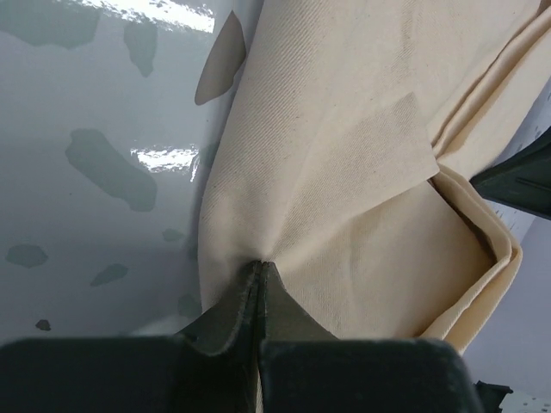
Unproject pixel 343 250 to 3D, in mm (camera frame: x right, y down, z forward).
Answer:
(34, 22, 182)

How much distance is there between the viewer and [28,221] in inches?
3.36

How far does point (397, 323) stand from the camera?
0.19m

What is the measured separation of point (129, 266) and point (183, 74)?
0.208 ft

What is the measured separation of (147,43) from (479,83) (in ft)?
0.68

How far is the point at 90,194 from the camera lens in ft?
0.30

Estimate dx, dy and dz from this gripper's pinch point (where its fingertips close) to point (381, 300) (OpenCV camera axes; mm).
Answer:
(67, 29, 46)

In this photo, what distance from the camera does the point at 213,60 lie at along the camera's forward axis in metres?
0.10

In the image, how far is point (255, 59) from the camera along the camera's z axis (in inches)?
4.10

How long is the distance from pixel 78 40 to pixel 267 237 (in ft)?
0.29

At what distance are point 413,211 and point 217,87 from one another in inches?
5.97

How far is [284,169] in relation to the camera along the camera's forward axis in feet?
0.41

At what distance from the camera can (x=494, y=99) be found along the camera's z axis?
224 mm

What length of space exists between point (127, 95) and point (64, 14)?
21mm

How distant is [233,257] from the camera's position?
13.1cm

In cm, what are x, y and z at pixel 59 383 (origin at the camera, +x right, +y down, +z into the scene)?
(-2.0, 1.6, 3.1)

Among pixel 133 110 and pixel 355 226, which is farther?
pixel 355 226

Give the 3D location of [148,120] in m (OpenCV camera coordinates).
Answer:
(-0.037, -0.025, 0.094)

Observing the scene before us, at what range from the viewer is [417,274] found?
203 mm

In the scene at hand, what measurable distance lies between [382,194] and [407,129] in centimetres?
3.5

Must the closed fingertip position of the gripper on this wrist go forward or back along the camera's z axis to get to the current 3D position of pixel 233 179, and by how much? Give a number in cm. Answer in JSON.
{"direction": "back", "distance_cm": 3.2}

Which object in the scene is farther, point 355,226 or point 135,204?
point 355,226

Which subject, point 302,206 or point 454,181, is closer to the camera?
point 302,206

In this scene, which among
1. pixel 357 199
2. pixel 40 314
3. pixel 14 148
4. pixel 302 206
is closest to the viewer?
pixel 14 148

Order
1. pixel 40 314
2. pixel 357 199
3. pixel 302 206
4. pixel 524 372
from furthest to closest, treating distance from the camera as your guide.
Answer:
pixel 524 372 > pixel 357 199 > pixel 302 206 > pixel 40 314

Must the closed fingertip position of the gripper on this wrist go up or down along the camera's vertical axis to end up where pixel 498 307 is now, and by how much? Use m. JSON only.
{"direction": "down", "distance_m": 0.216}

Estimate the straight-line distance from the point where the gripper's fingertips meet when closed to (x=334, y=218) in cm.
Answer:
4.2
